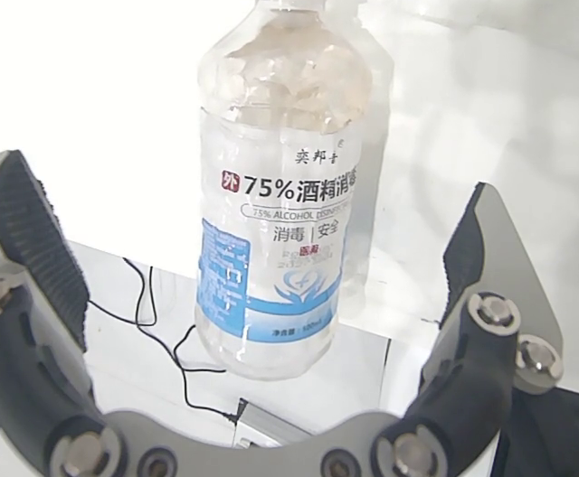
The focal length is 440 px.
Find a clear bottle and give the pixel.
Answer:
(277, 154)

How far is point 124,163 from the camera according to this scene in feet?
0.83

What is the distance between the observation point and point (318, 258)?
0.17 m

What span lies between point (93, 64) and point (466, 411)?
9.48 inches

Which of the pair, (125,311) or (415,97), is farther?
(125,311)

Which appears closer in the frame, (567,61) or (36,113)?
(567,61)

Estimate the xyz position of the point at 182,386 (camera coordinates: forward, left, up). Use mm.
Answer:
(1345, 321, -438)

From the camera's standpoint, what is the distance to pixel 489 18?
6.02 inches

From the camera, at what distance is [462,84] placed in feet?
0.55

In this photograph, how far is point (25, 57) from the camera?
9.49 inches

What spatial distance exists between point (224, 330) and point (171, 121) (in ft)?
0.38

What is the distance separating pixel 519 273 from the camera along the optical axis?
0.10 metres

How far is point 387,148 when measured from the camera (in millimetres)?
191

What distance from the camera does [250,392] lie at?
125.3cm

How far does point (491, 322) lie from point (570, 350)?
150 millimetres

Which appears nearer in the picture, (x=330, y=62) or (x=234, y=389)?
(x=330, y=62)

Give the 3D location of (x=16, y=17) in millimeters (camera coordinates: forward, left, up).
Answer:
(229, 166, 132)

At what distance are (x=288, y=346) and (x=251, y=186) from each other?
7.2 cm
